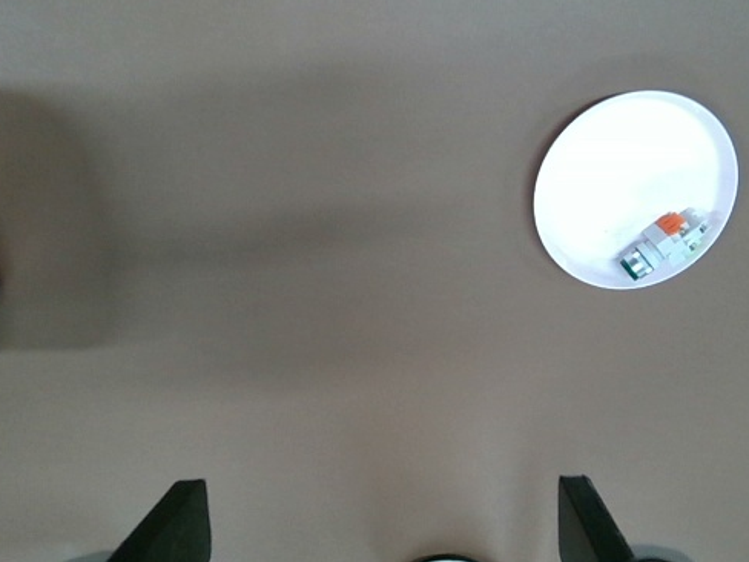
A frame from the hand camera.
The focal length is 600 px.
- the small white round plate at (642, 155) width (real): 184 millimeters
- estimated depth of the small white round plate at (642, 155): 535 millimeters
